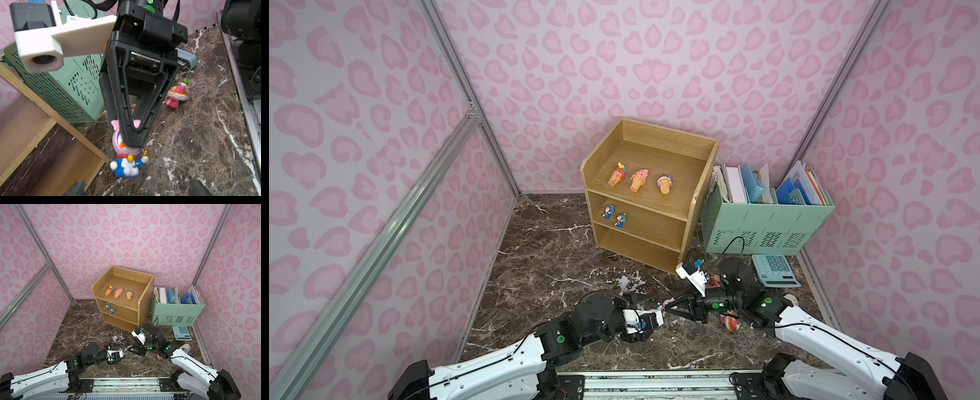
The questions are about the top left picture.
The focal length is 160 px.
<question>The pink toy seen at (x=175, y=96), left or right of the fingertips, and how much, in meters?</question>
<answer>I'd say 0.089 meters to the right.</answer>
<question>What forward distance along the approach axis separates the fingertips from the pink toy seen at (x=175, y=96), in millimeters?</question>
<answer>The pink toy seen at (x=175, y=96) is 254 millimeters ahead.</answer>
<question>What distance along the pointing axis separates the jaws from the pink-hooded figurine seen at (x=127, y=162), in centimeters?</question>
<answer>Something like 3.0 centimeters.</answer>
